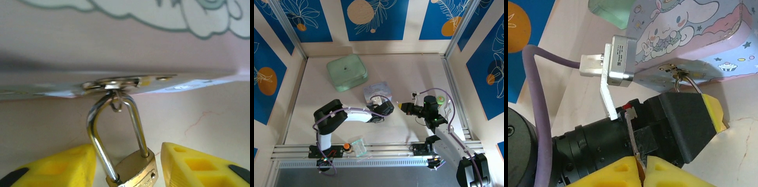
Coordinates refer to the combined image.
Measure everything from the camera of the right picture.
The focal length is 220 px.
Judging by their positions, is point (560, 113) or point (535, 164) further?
point (560, 113)

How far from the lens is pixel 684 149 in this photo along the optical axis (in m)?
0.165

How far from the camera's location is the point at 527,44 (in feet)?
2.384

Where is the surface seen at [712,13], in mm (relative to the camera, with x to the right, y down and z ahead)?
(67, -67, 177)

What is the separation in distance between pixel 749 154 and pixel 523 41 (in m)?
0.744

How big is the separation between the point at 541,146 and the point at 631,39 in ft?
0.425

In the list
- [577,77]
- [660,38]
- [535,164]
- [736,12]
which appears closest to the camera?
[535,164]

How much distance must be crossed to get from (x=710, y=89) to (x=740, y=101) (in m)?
0.043

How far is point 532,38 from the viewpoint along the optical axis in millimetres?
731

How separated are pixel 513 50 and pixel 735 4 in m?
0.726

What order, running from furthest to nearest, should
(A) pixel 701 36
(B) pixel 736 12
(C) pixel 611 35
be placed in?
(C) pixel 611 35 > (A) pixel 701 36 > (B) pixel 736 12

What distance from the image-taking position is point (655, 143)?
0.526 ft

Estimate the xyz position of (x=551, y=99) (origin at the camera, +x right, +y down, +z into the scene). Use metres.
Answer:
(-0.298, 0.023, 0.793)

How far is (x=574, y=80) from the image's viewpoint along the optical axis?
27.58 inches

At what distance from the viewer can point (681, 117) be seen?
16.9cm

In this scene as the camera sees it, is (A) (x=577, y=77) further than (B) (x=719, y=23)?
Yes

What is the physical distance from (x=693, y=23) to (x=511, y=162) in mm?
174

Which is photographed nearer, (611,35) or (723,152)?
(723,152)

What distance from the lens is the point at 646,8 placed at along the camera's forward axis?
0.279m

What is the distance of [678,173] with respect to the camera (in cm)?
7.6

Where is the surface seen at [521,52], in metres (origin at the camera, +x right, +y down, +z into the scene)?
(-0.372, -0.137, 0.721)

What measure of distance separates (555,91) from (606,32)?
329mm

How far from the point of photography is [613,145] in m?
0.174
